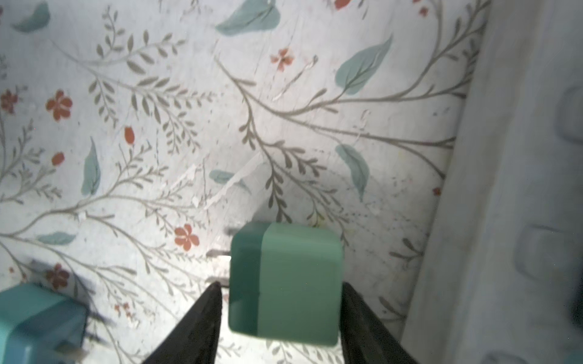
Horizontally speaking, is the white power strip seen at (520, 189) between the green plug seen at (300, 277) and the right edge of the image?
yes

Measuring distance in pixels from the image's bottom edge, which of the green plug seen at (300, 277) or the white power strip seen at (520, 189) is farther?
the white power strip

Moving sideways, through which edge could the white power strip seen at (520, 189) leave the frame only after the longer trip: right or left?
left

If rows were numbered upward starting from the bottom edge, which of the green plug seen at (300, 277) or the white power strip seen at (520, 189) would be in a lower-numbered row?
the green plug

